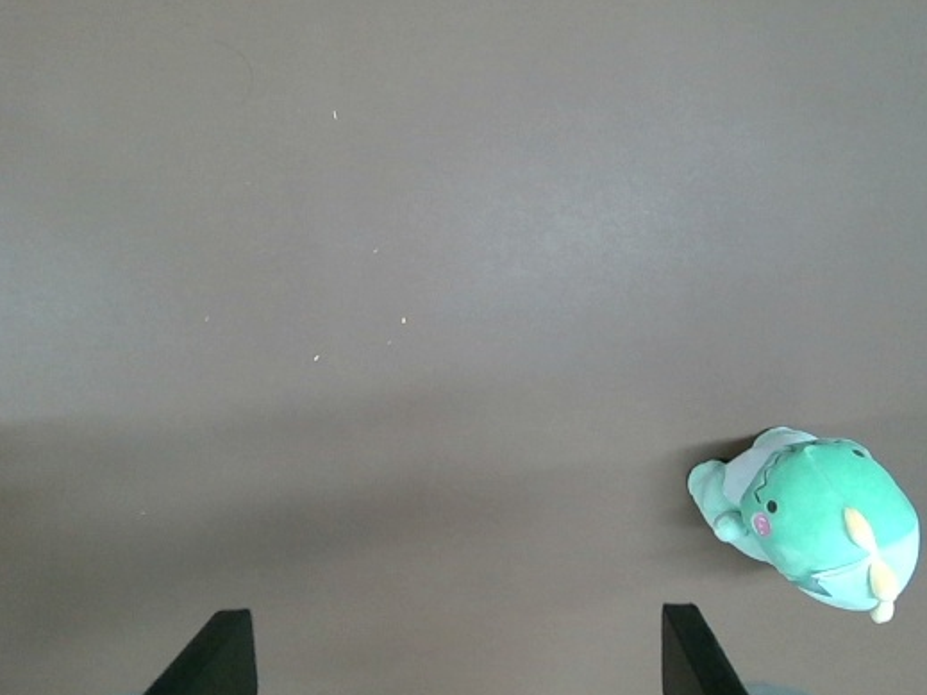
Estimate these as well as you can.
(1) How wide is the green plush toy from the gripper's point of view? Reply in plain English.
Solution: It measures about 9.6 cm.
(2) Along its longest axis, how long is the green plush toy? Reply in plain English.
Solution: 15.0 cm end to end.
(3) How far is the green plush toy from where the picture was taken? Reply in plain English.
Solution: Close to 43.3 cm.
